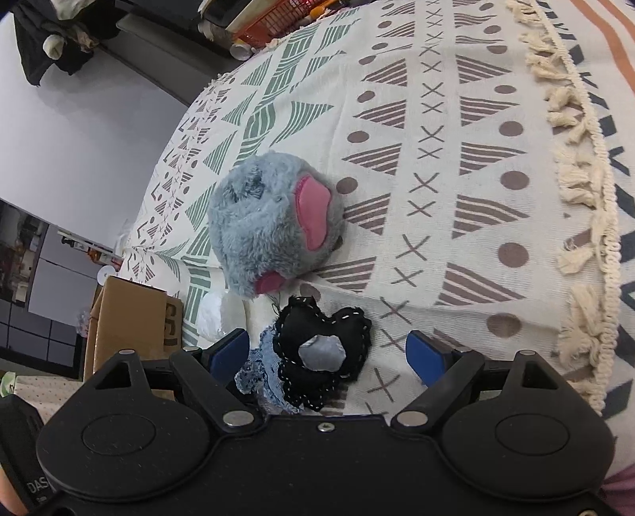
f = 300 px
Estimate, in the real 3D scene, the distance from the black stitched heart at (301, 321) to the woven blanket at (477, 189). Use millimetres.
~129 millimetres
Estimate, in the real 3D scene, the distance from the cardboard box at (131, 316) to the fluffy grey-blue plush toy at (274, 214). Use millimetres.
~209 millimetres
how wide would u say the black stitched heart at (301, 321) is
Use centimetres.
~5.2 centimetres
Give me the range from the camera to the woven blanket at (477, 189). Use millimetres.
~159 millimetres
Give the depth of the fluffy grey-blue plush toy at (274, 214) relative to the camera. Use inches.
~6.3 inches
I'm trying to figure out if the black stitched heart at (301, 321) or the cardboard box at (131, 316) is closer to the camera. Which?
The black stitched heart
